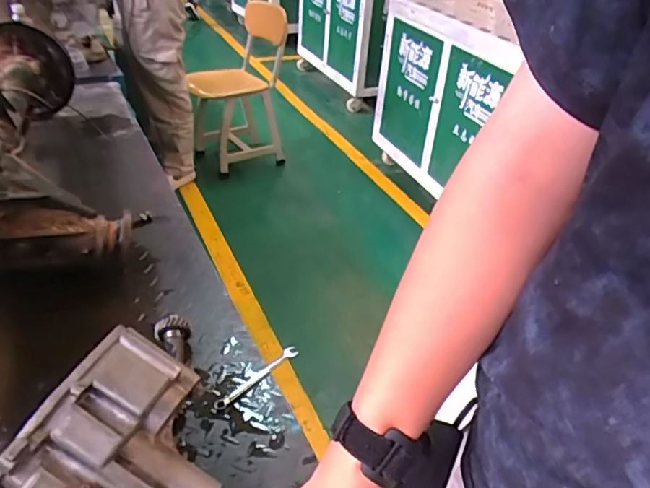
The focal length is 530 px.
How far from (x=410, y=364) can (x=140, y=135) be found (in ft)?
3.915

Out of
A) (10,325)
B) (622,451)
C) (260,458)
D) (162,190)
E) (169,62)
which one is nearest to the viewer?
(622,451)

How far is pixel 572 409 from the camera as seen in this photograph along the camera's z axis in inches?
9.37

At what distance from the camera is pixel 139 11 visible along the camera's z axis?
6.794ft

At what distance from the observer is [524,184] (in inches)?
11.92

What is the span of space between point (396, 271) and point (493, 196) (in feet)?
6.791

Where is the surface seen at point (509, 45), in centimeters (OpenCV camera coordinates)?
(70.5, -75.7, 201.6)

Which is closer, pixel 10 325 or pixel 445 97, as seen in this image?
pixel 10 325

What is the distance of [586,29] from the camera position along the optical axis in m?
0.256

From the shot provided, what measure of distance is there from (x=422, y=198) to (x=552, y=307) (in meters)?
2.373

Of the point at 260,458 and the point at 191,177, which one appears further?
the point at 191,177

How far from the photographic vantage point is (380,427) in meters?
0.337

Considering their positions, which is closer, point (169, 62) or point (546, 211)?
point (546, 211)

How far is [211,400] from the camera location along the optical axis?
0.690 m

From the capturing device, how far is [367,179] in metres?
2.664

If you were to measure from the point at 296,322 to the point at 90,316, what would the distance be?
3.633 feet

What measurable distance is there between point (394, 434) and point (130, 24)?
223.3cm

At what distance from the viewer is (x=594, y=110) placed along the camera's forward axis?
267mm

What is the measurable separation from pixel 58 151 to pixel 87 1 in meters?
1.115

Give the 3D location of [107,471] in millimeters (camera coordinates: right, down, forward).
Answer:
(-202, 212, 491)

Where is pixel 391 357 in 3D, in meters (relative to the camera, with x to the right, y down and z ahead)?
(0.043, 0.073, 0.337)

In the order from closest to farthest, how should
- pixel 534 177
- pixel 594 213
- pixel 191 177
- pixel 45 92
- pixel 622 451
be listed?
pixel 622 451, pixel 594 213, pixel 534 177, pixel 45 92, pixel 191 177

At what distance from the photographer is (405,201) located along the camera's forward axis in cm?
254.7
